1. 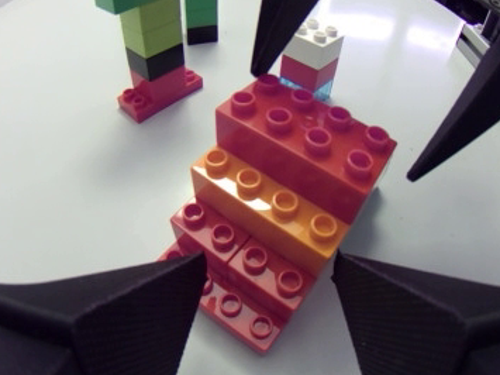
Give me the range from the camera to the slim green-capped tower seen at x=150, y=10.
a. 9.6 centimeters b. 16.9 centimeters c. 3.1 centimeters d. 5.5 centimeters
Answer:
b
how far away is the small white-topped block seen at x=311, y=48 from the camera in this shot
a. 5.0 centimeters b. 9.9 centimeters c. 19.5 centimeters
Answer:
c
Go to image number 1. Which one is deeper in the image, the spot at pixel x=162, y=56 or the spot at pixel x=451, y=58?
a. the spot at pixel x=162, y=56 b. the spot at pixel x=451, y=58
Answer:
b
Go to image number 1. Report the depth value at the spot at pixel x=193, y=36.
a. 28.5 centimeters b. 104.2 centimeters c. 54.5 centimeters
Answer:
a
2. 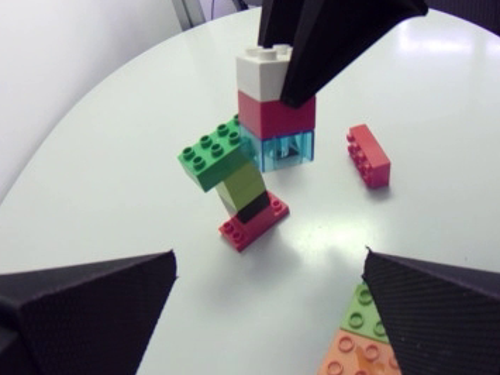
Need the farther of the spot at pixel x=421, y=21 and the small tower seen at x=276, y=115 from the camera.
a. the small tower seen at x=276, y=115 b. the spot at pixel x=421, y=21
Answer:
b
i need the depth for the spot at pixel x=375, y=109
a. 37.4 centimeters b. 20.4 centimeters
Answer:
a
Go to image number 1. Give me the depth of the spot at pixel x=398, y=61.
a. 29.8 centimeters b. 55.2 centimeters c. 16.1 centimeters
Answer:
a
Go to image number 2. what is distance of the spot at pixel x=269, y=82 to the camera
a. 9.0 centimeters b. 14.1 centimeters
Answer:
b
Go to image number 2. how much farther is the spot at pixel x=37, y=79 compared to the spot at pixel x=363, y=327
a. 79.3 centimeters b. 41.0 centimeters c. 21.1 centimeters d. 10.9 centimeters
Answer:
b
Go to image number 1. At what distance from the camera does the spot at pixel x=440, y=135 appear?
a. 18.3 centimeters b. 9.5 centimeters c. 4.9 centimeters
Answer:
b
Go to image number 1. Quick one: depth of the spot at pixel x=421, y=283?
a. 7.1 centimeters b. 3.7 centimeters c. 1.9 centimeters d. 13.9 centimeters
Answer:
a
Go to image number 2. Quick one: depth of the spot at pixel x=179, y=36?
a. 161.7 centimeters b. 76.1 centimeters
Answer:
b
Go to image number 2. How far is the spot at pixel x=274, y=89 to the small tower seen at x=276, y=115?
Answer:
1.3 centimeters.
